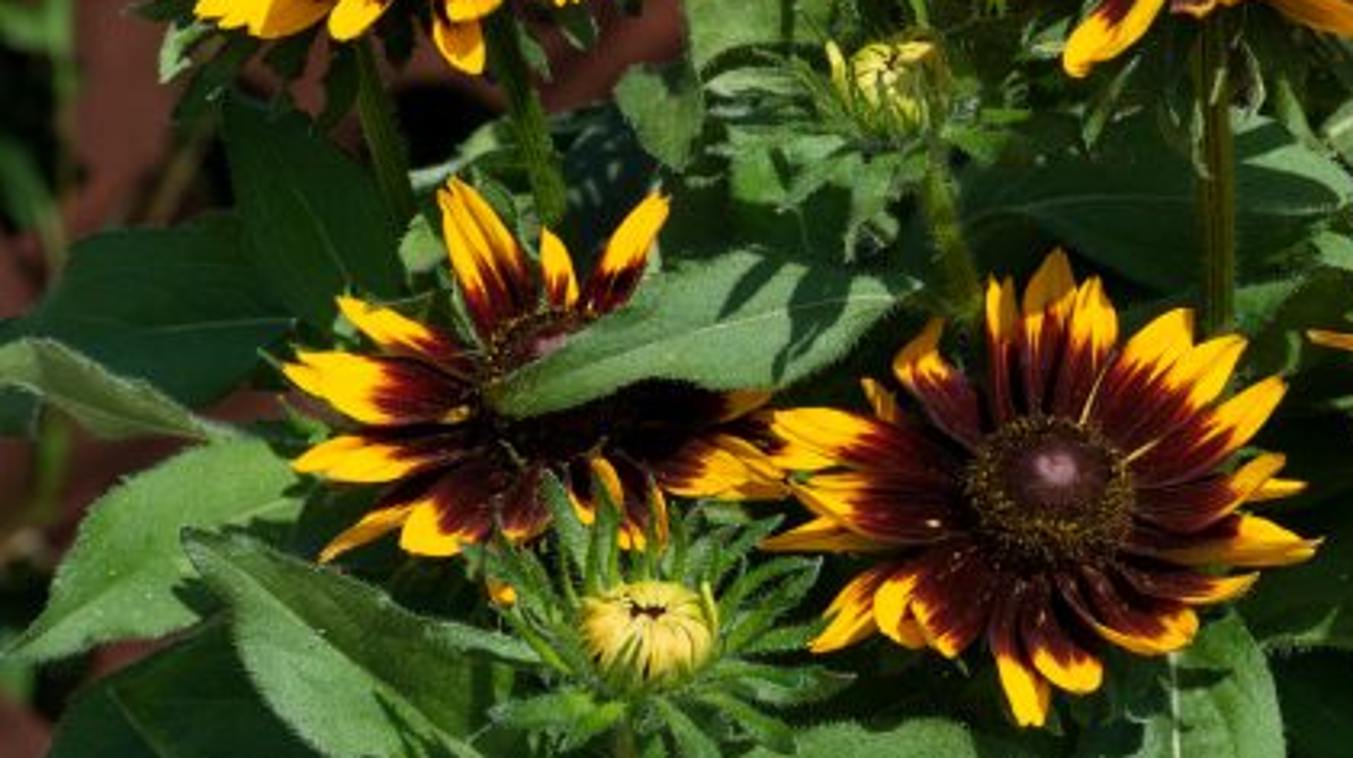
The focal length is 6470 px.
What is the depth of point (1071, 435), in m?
1.16
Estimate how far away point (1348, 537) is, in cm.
125.1
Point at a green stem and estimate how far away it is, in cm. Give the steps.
Pixel: (1216, 184)
Opposite edges: (1213, 17), (1219, 326)
Apparent size = √((1219 − 1213)² + (326 − 17)²) = 309 px
Real size ≈ 5.7 cm
Depth = focal length × real size ÷ apparent size = 6470 × 5.7 ÷ 309 = 119.3 cm
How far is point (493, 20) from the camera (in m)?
1.25
